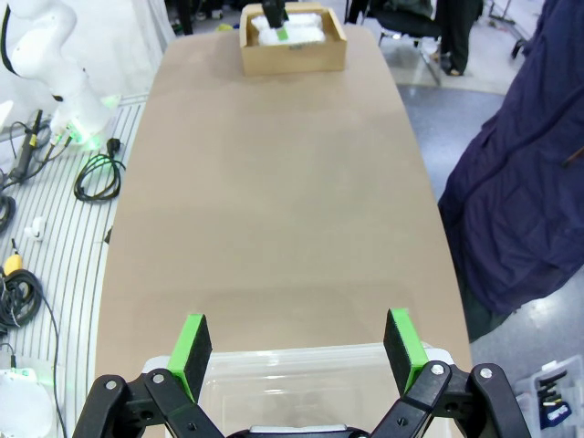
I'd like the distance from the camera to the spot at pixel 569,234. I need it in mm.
It's about 396 mm away.
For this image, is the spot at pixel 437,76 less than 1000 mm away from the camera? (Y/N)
N
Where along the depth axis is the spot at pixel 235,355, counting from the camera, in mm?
Its depth is about 453 mm.
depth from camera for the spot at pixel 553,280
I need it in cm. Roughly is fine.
I'd say 48 cm.
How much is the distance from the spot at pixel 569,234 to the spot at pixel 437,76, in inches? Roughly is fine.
Around 86 in, point to point.
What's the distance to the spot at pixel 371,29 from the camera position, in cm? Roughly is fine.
It's 231 cm away.
